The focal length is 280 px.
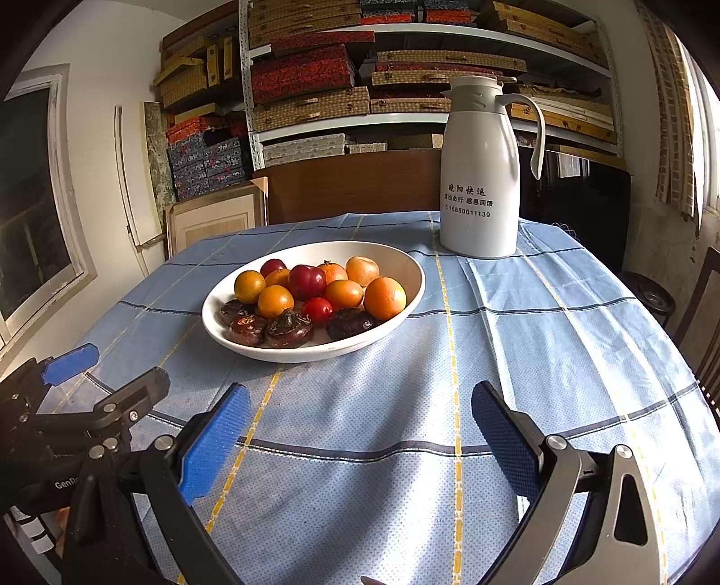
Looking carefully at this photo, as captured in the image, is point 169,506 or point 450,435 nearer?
point 169,506

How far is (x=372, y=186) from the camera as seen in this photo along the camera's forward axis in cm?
113.1

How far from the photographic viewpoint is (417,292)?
267 millimetres

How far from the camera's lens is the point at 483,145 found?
326mm

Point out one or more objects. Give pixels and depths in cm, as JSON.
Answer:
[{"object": "white jug", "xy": [479, 179], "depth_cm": 34.8}]

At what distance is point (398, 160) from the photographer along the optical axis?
1069 millimetres

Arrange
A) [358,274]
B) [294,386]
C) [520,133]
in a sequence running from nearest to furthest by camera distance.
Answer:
[294,386] < [358,274] < [520,133]

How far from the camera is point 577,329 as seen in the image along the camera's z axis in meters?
0.235

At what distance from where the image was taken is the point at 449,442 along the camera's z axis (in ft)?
0.541

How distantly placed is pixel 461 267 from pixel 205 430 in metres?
0.382

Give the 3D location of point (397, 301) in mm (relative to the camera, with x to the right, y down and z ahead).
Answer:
(30, -3, 237)

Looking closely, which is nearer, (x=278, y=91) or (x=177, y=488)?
(x=177, y=488)

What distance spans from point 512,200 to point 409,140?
0.940 metres

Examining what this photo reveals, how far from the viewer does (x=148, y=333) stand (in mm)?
308

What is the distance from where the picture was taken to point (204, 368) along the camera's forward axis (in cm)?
24.7

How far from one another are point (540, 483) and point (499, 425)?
2.9cm

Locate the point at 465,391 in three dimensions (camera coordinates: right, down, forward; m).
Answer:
(0.082, 0.068, 0.201)

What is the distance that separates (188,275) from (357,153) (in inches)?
36.19
